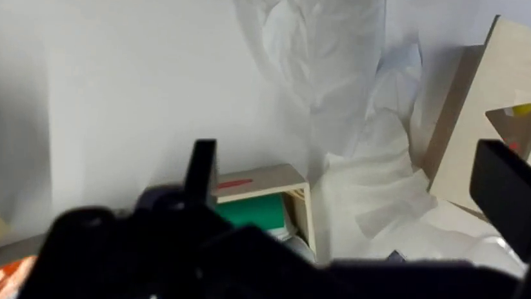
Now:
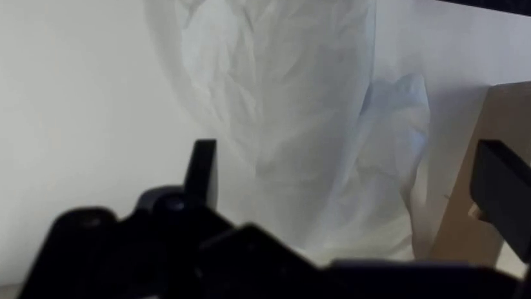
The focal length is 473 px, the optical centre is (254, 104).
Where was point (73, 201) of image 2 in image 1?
[200, 134]
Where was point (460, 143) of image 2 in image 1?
[444, 86]
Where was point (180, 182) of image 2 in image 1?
[262, 120]
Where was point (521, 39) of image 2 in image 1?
[489, 11]
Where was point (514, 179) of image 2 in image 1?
on the gripper
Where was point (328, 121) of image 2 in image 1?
[355, 81]
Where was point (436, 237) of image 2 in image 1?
[427, 148]
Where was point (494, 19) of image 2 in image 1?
out of view
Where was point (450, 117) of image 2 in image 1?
[437, 69]
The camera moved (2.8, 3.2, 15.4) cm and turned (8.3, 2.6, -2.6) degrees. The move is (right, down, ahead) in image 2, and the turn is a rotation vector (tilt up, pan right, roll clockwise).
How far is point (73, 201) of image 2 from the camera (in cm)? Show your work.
In image 1: (200, 134)
Lens distortion: small
With the camera's turn undone = (200, 134) rotated by (-8.3, -2.6, 2.6) degrees = (174, 201)
Parallax in x = 174 - 73 = 101 px
Pixels from centre = 174 - 254 = -80 px
Depth = (focal length × move right - pixels from centre × move ahead) / parallax = (473 × 2.8 - (-80) × 15.4) / 101 = (1324.4 - (-1232)) / 101 = 2556.4 / 101 = 25.3 cm
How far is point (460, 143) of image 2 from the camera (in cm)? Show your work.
In image 1: (444, 86)
Lens distortion: small
With the camera's turn undone = (444, 86) rotated by (-8.3, -2.6, 2.6) degrees = (420, 163)
Parallax in x = 420 - 460 = -40 px
Pixels from centre = 420 - 254 = 166 px
Depth = (focal length × move right - pixels from centre × move ahead) / parallax = (473 × 2.8 - 166 × 15.4) / (-40) = (1324.4 - 2556.4) / (-40) = -1232 / (-40) = 30.8 cm
